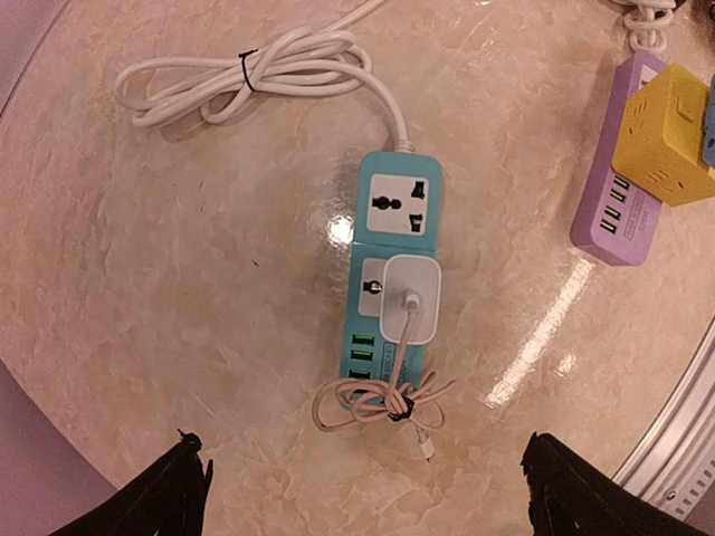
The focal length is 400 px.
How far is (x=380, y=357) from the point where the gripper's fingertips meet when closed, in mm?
136

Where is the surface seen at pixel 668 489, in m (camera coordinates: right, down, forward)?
(0.276, 0.197, 0.235)

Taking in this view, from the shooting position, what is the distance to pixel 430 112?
252 mm

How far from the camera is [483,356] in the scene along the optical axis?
254 mm

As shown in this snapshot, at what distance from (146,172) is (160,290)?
0.094 meters

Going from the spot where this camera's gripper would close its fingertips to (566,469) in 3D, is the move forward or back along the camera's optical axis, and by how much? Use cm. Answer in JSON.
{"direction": "back", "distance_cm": 2.4}

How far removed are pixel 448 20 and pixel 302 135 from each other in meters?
0.141

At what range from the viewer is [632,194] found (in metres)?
0.210

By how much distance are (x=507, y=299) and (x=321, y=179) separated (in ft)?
0.489

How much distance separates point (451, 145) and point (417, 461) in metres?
0.223

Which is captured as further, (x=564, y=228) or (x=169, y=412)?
(x=169, y=412)

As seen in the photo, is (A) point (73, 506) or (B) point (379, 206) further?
(A) point (73, 506)

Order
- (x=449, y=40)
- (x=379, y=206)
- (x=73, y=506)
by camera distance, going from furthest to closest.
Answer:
(x=73, y=506) → (x=449, y=40) → (x=379, y=206)

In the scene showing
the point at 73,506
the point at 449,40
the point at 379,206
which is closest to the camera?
the point at 379,206

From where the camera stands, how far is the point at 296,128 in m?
0.262

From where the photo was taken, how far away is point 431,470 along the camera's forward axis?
0.259 meters

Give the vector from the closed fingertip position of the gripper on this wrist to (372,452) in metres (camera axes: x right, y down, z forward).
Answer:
(0.009, 0.081, 0.169)

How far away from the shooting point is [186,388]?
0.909 ft

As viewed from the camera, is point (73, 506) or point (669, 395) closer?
point (669, 395)

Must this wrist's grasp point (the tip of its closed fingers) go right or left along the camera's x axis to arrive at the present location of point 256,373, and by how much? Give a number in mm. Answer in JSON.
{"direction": "left", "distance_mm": 74}

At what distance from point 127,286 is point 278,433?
0.166 meters

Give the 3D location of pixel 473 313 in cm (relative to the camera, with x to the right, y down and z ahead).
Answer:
(7.6, 2.9, 25.3)

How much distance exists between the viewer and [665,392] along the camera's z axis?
0.781ft

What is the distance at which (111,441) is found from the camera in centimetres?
28.9

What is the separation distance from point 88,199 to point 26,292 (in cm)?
12.9

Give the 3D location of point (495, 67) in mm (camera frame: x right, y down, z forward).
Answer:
(98, -144, 246)

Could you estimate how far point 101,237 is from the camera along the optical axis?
0.282m
